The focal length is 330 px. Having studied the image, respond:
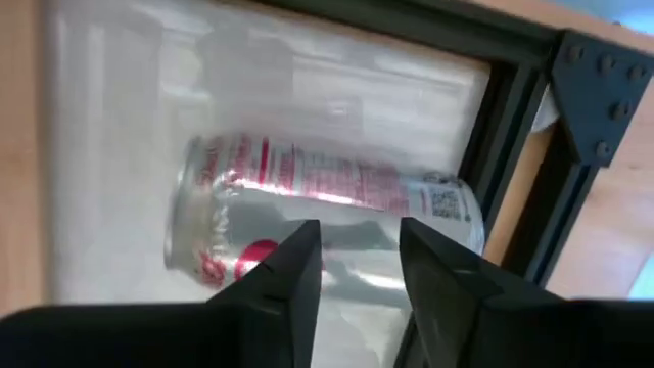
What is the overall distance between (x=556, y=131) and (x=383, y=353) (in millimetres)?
174

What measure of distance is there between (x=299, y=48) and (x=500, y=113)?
0.349 feet

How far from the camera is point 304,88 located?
161 millimetres

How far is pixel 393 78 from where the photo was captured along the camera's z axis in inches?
6.59

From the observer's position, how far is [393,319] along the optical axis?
21.6cm

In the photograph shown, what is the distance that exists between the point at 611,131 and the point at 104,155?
0.26 metres

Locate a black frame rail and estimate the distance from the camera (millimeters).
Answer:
[508,173], 182 millimeters

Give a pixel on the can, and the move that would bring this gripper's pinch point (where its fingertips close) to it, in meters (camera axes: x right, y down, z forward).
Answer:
[318, 209], offset (-0.014, -0.009, 0.021)

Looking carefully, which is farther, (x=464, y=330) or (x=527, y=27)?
(x=527, y=27)

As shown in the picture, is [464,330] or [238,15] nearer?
[464,330]

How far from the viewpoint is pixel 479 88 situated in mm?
177

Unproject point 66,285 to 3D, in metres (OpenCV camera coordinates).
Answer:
(-0.132, 0.052, 0.167)

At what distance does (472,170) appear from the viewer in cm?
18.7

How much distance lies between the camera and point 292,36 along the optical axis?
15.3 centimetres

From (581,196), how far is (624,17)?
4.03 inches

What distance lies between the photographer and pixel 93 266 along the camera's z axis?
16.7 centimetres

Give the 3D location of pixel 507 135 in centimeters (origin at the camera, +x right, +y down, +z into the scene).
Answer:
(9.5, -2.5, 17.5)

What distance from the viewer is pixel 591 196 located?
0.713ft

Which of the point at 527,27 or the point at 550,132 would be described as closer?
the point at 527,27
